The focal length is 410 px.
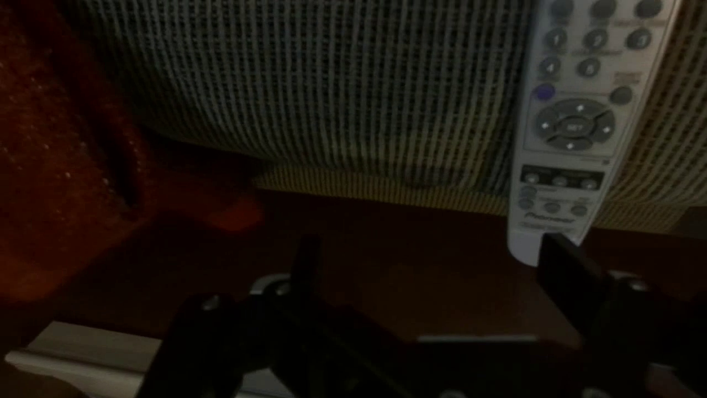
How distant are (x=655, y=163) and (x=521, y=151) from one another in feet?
0.216

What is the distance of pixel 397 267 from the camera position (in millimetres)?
417

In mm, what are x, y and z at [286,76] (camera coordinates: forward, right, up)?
(186, -32, 58)

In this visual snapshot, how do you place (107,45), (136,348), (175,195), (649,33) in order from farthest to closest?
(136,348) → (175,195) → (107,45) → (649,33)

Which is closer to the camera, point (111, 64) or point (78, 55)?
point (78, 55)

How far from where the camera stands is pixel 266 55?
18.2cm

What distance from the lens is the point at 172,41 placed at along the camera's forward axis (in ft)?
0.606

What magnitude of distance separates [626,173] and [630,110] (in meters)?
0.049

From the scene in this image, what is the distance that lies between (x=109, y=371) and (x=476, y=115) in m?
0.441

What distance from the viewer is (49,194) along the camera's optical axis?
168 millimetres

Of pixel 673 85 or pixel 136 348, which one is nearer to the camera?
pixel 673 85

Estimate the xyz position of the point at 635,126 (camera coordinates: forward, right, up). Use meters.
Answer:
(0.168, 0.116, 0.031)

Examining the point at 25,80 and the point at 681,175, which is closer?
the point at 25,80

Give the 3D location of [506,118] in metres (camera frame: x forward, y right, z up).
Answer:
(0.192, 0.071, 0.040)

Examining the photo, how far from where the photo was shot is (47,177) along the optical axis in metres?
0.164

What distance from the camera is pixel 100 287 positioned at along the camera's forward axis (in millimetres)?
471

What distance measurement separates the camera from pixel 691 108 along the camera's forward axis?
0.554ft

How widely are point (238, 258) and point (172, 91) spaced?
0.263 meters

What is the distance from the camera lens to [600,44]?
15.1 cm

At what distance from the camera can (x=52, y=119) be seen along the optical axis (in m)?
0.156

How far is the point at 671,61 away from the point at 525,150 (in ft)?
0.206

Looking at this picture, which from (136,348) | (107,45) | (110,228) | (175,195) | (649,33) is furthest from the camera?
(136,348)

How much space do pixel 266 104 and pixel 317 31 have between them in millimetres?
44
